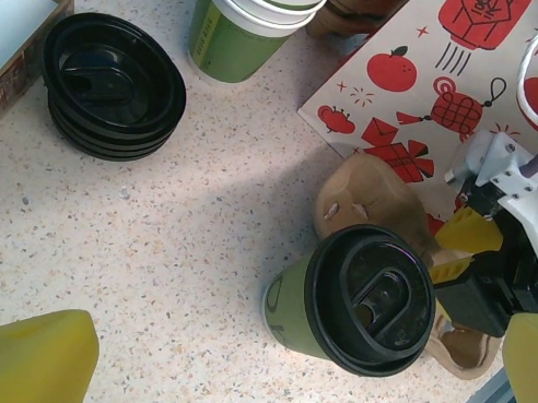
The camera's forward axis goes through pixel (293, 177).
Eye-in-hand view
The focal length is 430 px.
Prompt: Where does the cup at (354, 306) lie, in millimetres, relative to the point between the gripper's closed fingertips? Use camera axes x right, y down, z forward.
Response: (33, 37, 143)

